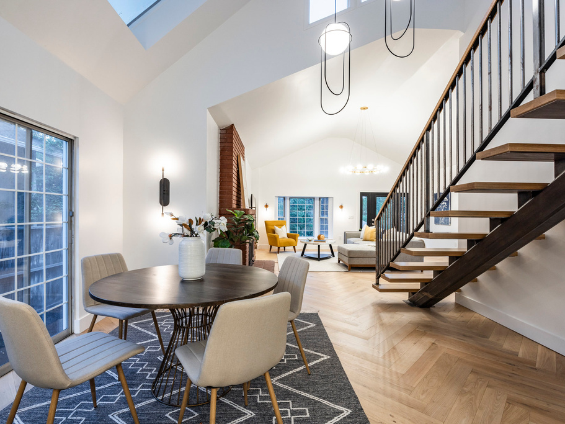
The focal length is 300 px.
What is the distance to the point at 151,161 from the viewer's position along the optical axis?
12.5 feet

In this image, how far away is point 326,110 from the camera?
6.38 metres

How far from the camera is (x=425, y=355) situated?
2523 mm

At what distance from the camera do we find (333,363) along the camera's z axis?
239cm

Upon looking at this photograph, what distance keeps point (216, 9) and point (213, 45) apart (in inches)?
15.9

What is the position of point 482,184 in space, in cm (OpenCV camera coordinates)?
(136, -19, 207)

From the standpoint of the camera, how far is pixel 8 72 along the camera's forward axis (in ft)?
7.18

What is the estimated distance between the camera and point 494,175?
3397mm

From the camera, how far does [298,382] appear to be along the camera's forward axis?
212 centimetres

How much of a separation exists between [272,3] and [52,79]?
2639 millimetres

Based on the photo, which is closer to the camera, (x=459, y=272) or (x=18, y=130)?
(x=18, y=130)

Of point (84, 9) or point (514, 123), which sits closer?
point (84, 9)

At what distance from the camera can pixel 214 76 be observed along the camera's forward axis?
3.84 meters

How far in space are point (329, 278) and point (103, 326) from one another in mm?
3560

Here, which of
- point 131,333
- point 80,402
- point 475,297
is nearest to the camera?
point 80,402

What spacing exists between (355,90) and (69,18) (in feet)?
14.3

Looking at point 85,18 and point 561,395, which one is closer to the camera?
point 561,395

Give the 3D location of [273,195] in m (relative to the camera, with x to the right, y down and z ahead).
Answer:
(-0.28, -0.52, 9.73)

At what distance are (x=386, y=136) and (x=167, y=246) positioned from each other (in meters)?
6.69

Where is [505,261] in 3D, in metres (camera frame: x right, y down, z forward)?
(2.33, 0.51, 3.19)

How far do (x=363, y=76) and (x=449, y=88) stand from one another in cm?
264

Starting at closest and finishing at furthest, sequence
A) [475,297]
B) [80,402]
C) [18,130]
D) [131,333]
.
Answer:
[80,402]
[18,130]
[131,333]
[475,297]

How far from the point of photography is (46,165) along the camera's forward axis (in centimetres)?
272
